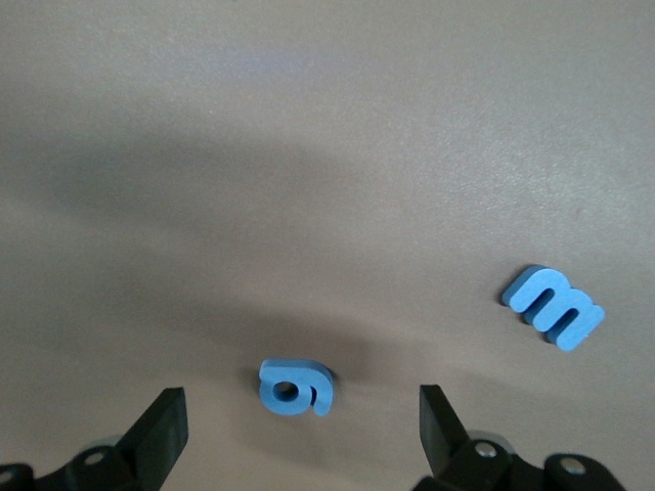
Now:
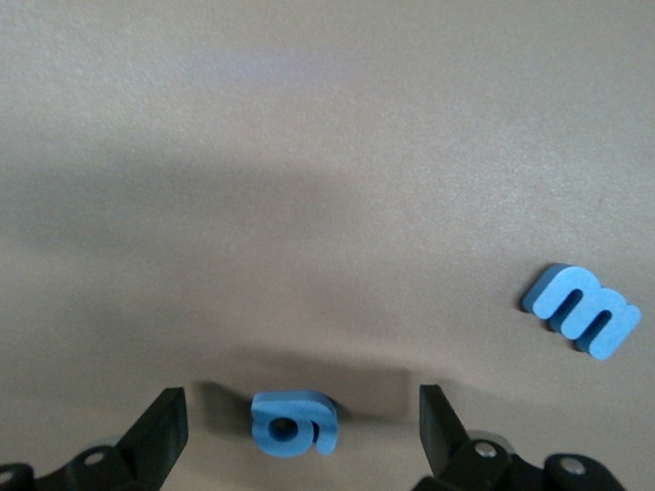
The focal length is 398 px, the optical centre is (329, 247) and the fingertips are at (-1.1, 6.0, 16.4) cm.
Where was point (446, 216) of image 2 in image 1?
[440, 217]
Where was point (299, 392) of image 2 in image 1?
[301, 361]
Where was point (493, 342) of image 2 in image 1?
[474, 329]
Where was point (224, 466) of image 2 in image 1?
[232, 418]
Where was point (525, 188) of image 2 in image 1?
[511, 197]
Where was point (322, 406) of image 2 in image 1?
[321, 374]
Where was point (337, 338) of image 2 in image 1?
[337, 316]
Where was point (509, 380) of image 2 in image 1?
[485, 363]
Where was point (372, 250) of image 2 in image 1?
[372, 242]
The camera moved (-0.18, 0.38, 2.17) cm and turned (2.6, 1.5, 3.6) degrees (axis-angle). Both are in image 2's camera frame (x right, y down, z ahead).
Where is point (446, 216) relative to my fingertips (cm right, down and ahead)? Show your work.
Match in image 1: (440, 217)
Lens distortion: small
Corrected for the turn = (440, 217) rotated by (-2.6, -1.5, -3.6) degrees = (427, 229)
Shift in x = 427 - 446 = -19 px
Pixels from centre = 427 - 329 = 98 px
Depth = (focal length × move right - pixels from centre × move ahead) / shift = (398 × (-0.18) - 98 × 2.17) / (-19) = (-71.64 - 212.66) / (-19) = -284.3 / (-19) = 15.0 cm
Right of the camera = (x - centre x) × depth / focal length = (446 - 329) × 15.0 / 398 = 4.4 cm
Down from the camera = (y - centre y) × depth / focal length = (216 - 247) × 15.0 / 398 = -1.2 cm
Offset = (right, down, depth) - fingertips = (4.4, -1.2, 15.0) - (-1.1, 6.0, 16.4) = (5.5, -7.2, -1.4) cm
Between the fingers? no
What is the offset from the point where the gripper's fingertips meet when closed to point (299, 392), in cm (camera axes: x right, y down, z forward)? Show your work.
Match in image 1: (301, 361)
Lens distortion: small
Corrected for the turn = (301, 361) rotated by (-2.6, -1.5, -3.6) degrees = (298, 383)
Shift in y = 383 - 392 = -9 px, too small to triangulate
Depth by eye ≈ 15.4 cm
Right of the camera = (x - centre x) × depth / focal length = (299 - 329) × 15.4 / 398 = -1.2 cm
Down from the camera = (y - centre y) × depth / focal length = (392 - 247) × 15.4 / 398 = 5.6 cm
Offset = (right, down, depth) - fingertips = (-1.2, 5.6, 15.4) - (-1.1, 6.0, 16.4) = (-0.1, -0.4, -1.0) cm
Between the fingers? yes
